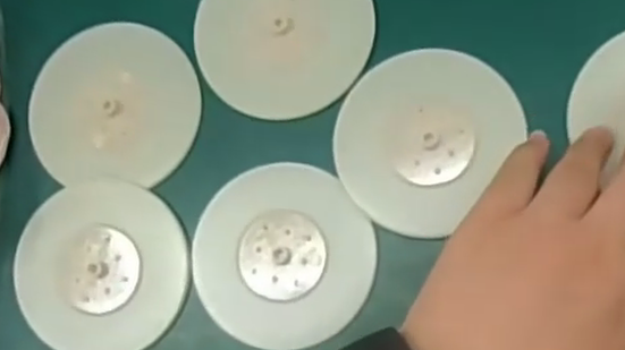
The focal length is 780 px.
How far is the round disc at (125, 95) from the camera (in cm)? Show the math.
Endpoints: (28, 108), (201, 108)
Real size ~ 8.5 cm
Size in the image = 201 - 28 = 173 px
Depth = focal length * real size / size in the image = 780 * 8.5 / 173 = 38.3 cm
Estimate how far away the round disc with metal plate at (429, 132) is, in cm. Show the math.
Endpoints: (481, 60), (363, 211)
Real size ~ 8.8 cm
Size in the image = sqrt((481 - 363)**2 + (211 - 60)**2) = 192 px
Depth = focal length * real size / size in the image = 780 * 8.8 / 192 = 35.8 cm
